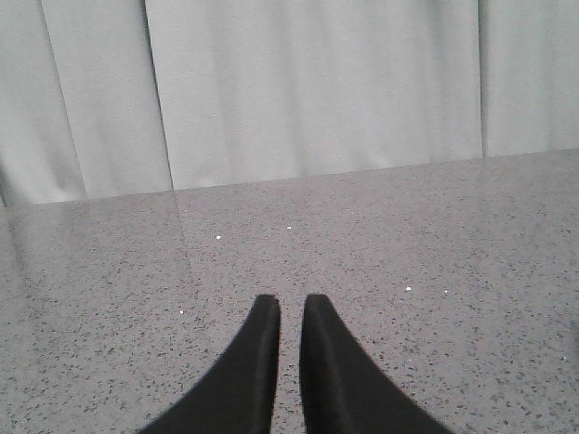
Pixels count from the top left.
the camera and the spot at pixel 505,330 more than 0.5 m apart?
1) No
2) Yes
1
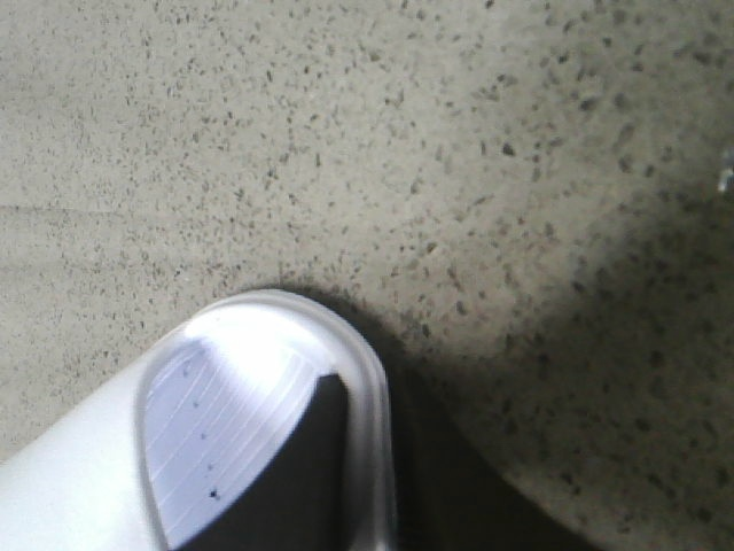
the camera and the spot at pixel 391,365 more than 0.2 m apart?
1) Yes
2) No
2
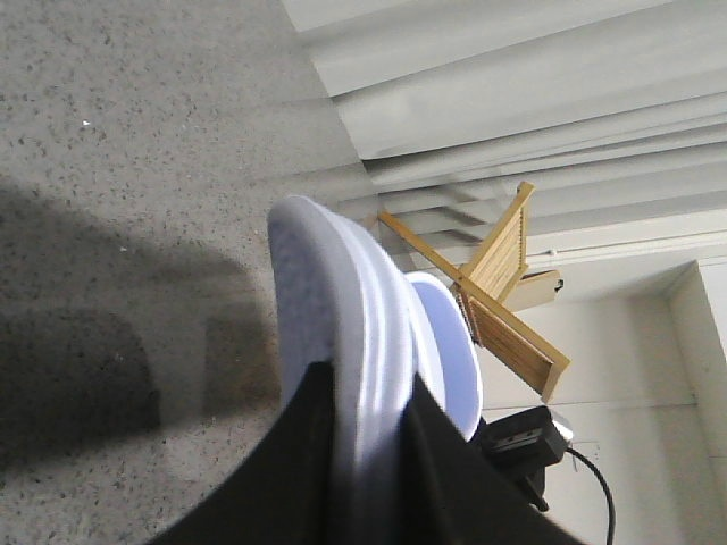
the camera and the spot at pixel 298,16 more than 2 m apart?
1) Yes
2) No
2
